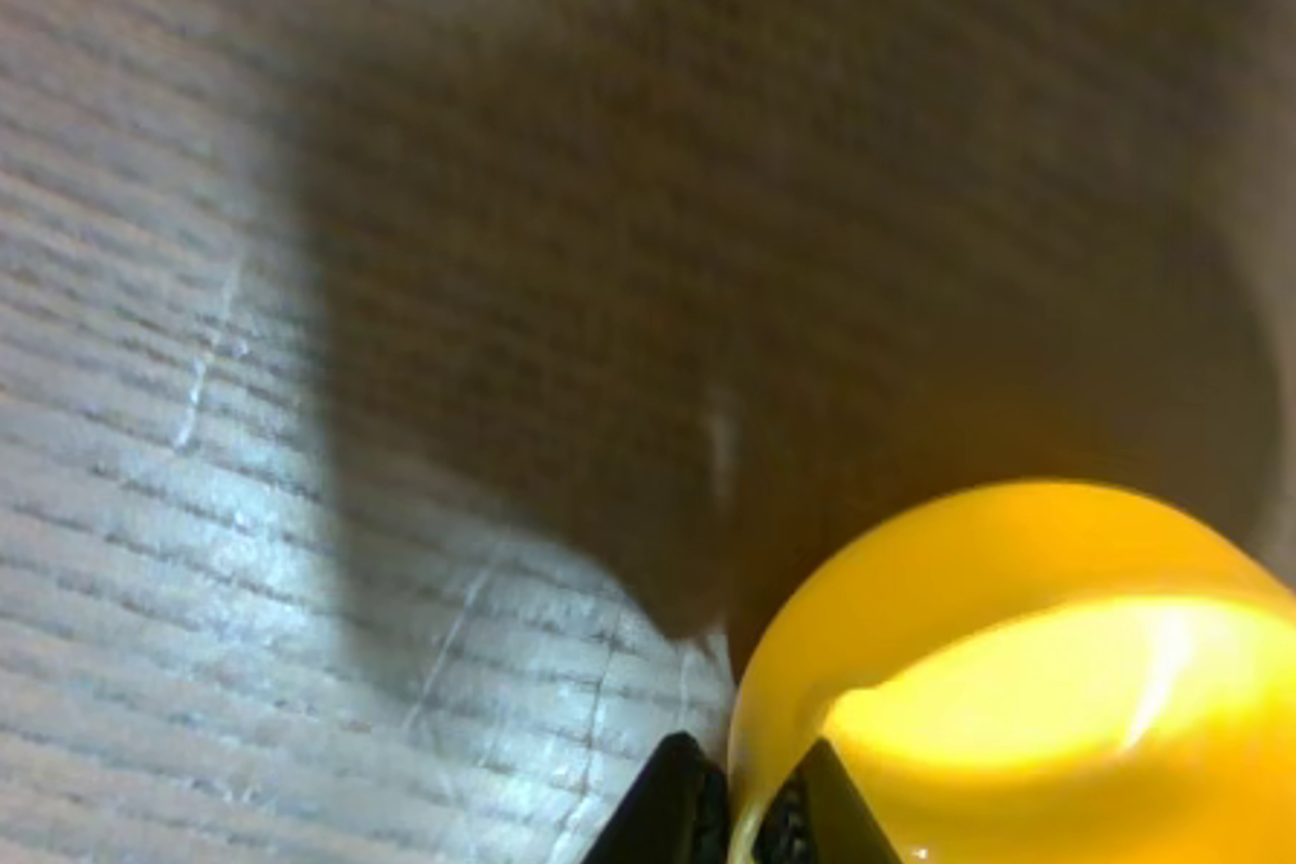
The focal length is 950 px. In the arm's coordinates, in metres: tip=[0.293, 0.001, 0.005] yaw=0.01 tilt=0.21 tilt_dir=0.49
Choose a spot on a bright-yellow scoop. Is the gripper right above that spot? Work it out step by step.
Bright-yellow scoop: pixel (1111, 726)
Where the gripper would land: (714, 699)
Offset right in the picture ≈ 0.045 m
Offset up in the picture ≈ -0.001 m
Picture right, in the arm's axes = (cos(yaw), sin(yaw)) = (cos(0.01), sin(0.01)) = (1.000, 0.010)
Picture up, in the arm's axes = (-sin(yaw), cos(yaw)) = (-0.010, 1.000)
Move = offset right * picture right + offset up * picture up = 0.045 * (1.000, 0.010) + (-0.001) * (-0.010, 1.000) = (0.045, -0.001) m
Goal = tip + move = (0.293, 0.001) + (0.045, -0.001) = (0.338, 0.000) m
Distance to move = sqrt(0.045^2 + (-0.001)^2) = 0.045 m
Lined up (within 0.02 m)? 0.045 >= 0.02, so no
